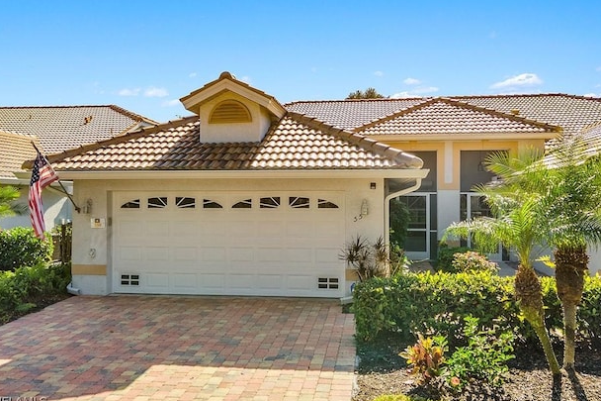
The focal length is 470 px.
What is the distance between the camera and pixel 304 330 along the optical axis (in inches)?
344

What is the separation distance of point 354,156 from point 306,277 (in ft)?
10.3

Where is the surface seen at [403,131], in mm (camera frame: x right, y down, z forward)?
(3875, -2597, 17522)

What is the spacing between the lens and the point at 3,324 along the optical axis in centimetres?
931

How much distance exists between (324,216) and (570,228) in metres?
6.09

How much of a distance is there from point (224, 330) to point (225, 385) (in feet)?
8.34

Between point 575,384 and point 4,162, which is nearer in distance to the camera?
point 575,384

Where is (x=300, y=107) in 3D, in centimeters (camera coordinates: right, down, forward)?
(2, -513, 2571)

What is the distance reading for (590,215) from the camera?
235 inches

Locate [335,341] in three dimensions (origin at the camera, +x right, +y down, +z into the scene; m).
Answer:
(0.61, 2.44, 8.09)

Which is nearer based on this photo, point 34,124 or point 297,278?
point 297,278

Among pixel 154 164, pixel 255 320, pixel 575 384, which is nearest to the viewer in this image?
pixel 575 384

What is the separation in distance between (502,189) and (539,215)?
915mm

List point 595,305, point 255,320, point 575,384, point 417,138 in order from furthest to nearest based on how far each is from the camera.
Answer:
1. point 417,138
2. point 255,320
3. point 595,305
4. point 575,384

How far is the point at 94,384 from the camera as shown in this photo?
6288mm

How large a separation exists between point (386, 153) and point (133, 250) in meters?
6.73

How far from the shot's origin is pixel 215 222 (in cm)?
1160

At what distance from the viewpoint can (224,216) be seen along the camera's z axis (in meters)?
11.6

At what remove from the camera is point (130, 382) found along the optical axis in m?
6.36

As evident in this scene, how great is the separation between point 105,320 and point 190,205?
3.42 metres

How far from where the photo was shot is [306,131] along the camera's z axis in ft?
40.9

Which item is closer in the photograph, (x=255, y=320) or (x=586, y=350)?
(x=586, y=350)

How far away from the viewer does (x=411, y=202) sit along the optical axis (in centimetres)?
1823
